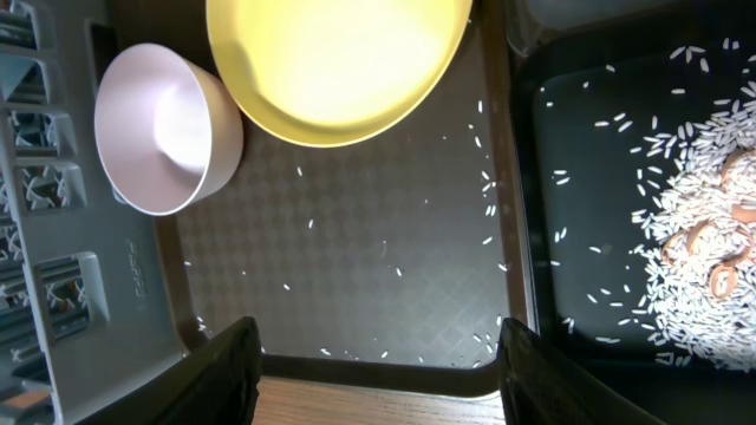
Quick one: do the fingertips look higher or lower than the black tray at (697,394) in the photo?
Higher
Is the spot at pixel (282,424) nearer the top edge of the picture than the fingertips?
No
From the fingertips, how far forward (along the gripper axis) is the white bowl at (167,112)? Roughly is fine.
25 centimeters
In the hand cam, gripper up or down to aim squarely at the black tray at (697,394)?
Down
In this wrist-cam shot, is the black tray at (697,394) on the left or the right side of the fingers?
Right
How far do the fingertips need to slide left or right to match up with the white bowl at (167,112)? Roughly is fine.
18 centimeters to the left
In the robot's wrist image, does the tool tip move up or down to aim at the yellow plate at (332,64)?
Up
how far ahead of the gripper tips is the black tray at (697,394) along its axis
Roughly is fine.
7 centimeters
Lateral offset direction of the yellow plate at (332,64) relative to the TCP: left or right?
Left
